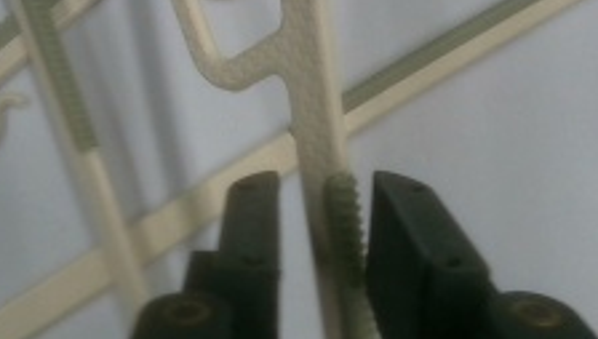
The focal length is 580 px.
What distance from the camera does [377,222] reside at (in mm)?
89

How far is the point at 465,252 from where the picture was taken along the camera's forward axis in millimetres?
74

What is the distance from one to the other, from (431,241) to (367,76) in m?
0.121

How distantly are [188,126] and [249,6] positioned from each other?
1.66 inches

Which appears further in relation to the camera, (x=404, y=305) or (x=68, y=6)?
(x=68, y=6)

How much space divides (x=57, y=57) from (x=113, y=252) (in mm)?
59

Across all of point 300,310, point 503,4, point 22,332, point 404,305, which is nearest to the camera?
point 404,305

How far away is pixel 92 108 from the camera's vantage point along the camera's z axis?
0.168 m

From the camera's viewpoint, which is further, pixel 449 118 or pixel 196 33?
pixel 449 118

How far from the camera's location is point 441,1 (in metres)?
0.198

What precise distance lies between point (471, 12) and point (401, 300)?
0.487ft

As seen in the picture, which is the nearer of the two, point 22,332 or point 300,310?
point 22,332

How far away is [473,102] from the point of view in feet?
0.654

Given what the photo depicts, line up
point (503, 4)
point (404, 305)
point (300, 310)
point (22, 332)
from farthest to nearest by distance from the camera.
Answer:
point (503, 4)
point (300, 310)
point (22, 332)
point (404, 305)

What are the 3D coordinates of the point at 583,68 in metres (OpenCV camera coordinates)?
(0.101, -0.036, 0.211)

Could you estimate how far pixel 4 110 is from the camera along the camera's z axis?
0.161 metres

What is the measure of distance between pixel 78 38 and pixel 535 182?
0.157 m

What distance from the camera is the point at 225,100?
0.178 m

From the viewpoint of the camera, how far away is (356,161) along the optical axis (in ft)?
0.618

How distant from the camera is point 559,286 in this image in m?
0.206

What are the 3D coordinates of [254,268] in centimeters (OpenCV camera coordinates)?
(-0.6, 1.2, 7.2)

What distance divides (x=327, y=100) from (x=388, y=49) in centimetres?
10.6

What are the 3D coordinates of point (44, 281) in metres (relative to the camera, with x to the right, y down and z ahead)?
(-0.073, 0.032, 0.162)
